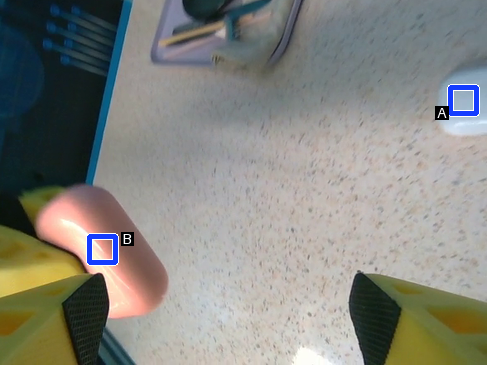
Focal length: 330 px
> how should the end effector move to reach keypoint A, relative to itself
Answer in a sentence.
The hand-frame displacement from the fingertips to keypoint A is 152 millimetres right, 21 millimetres up and 136 millimetres forward.
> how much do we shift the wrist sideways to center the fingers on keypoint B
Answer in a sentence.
The lateral offset of keypoint B from the gripper fingertips is 46 millimetres left.
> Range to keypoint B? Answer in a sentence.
Keypoint B has a depth from the camera of 119 millimetres.
